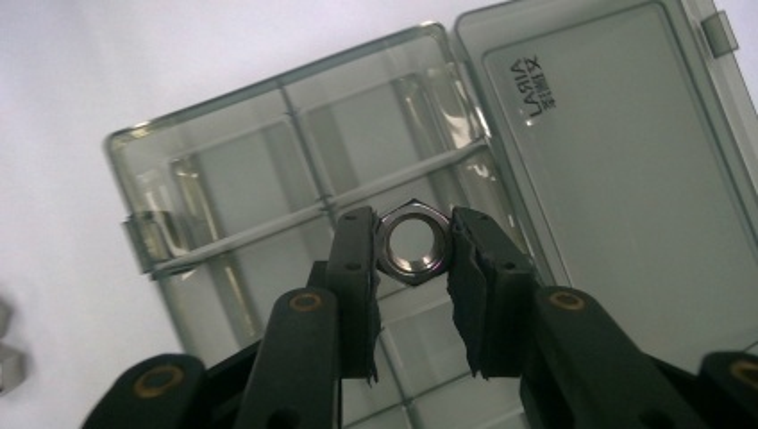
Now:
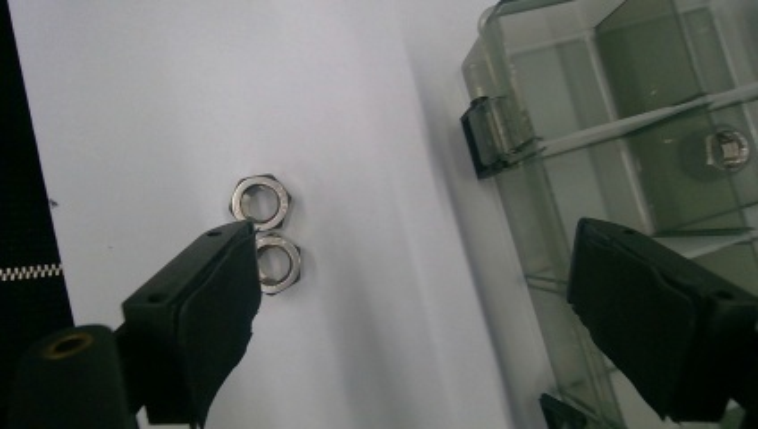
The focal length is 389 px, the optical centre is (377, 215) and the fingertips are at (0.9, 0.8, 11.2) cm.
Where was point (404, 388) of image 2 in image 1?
out of view
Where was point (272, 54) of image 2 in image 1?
out of view
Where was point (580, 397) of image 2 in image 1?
out of view
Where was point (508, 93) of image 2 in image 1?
[147, 214]
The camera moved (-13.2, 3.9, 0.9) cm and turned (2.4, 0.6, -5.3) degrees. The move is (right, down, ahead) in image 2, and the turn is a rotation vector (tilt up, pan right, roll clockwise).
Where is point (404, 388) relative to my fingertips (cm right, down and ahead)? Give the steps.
In image 1: out of view, so can't triangulate
Estimated depth ≈ 15.7 cm
Right of the camera = (x - centre x) × depth / focal length = (404 - 377) × 15.7 / 389 = 1.1 cm
Down from the camera = (y - centre y) × depth / focal length = (388 - 215) × 15.7 / 389 = 7.0 cm
From the fingertips = (right, down, depth) - fingertips = (1.1, 7.0, 15.7) - (0.9, 0.8, 11.2) = (0.2, 6.2, 4.5) cm
Between the fingers? no
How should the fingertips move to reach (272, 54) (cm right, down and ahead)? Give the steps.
In image 1: out of view, so can't triangulate
Estimated depth ≈ 16.0 cm
Right of the camera = (x - centre x) × depth / focal length = (272 - 377) × 16.0 / 389 = -4.3 cm
Down from the camera = (y - centre y) × depth / focal length = (54 - 215) × 16.0 / 389 = -6.6 cm
From the fingertips = (right, down, depth) - fingertips = (-4.3, -6.6, 16.0) - (0.9, 0.8, 11.2) = (-5.2, -7.4, 4.8) cm
Between the fingers? no
